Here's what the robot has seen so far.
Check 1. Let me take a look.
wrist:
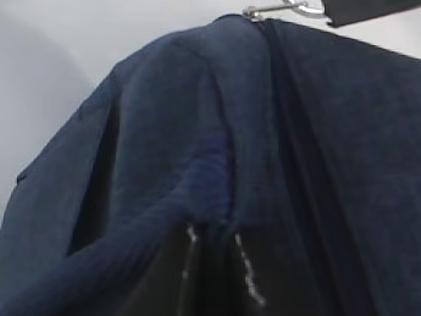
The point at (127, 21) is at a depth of 13 inches.
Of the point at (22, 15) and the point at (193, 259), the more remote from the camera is the point at (22, 15).
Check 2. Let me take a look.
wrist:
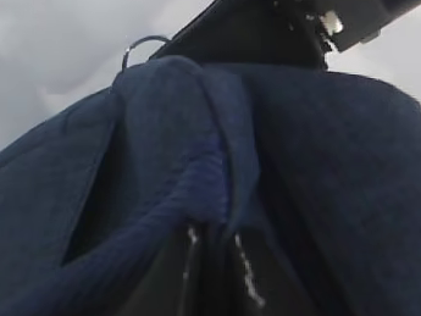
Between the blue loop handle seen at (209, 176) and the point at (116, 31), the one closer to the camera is the blue loop handle seen at (209, 176).
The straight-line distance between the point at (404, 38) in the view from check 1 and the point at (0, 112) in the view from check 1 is 10 inches.
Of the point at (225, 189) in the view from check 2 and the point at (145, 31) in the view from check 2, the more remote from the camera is the point at (145, 31) in the view from check 2.
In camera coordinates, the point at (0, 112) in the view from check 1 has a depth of 11 inches.
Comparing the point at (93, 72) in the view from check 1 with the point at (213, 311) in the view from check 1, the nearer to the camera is the point at (213, 311) in the view from check 1.
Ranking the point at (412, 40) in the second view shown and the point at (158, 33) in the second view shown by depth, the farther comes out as the point at (412, 40) in the second view shown.
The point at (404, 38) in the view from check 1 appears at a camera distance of 15 inches.
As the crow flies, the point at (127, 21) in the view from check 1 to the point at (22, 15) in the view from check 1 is 2 inches.
